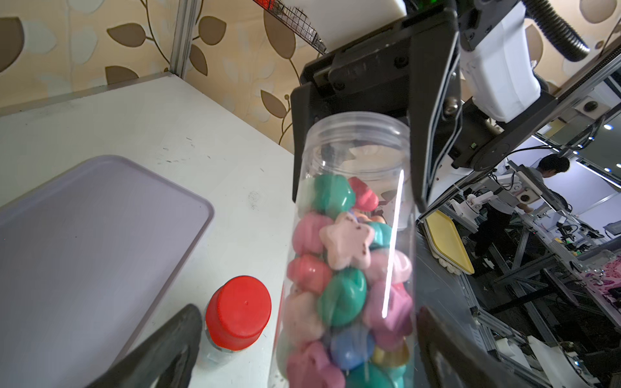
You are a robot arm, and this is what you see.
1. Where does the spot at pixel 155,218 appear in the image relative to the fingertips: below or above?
above
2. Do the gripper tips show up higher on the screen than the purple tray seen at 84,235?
no
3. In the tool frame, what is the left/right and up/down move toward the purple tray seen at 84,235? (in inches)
13 in left / 4 in down
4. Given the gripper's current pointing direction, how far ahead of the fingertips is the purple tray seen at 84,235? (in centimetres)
19 cm
